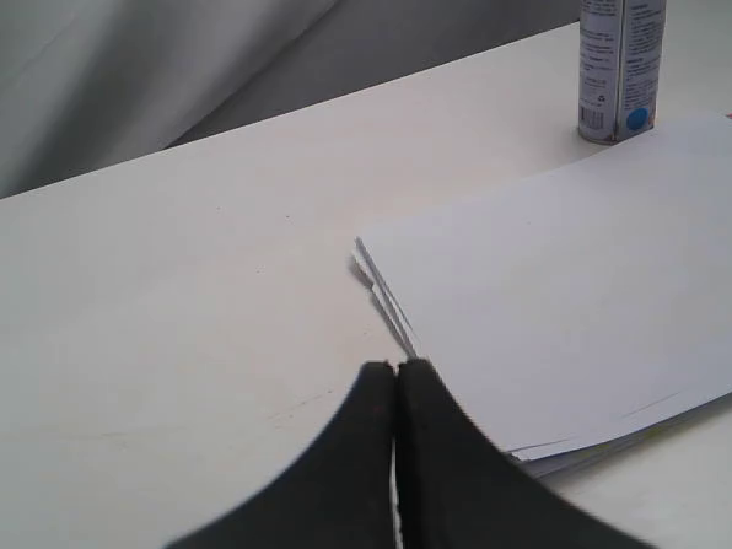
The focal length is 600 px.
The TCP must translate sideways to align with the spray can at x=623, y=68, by 6.9 in right.
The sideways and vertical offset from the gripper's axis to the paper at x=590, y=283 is 4.6 in right and 2.6 in down.
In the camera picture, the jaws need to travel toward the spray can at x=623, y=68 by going up.
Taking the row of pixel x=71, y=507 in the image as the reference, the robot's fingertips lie above it.
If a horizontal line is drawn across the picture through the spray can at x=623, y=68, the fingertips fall below it.
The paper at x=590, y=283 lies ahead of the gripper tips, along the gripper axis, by 9.3 in.
